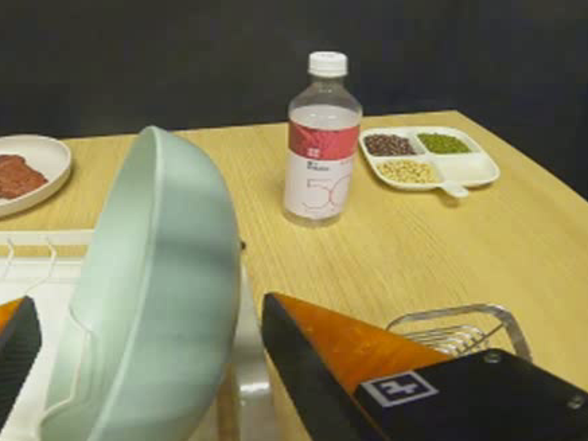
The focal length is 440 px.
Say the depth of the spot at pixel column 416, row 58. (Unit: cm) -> 64.8
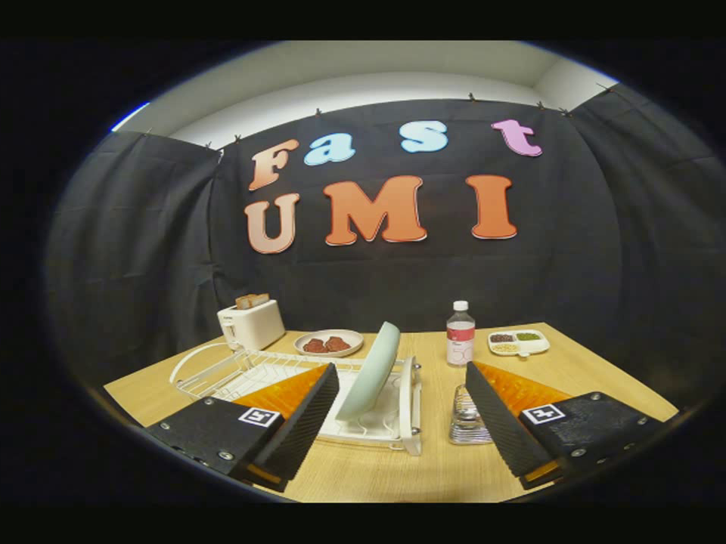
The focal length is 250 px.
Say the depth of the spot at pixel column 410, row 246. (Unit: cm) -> 75.1
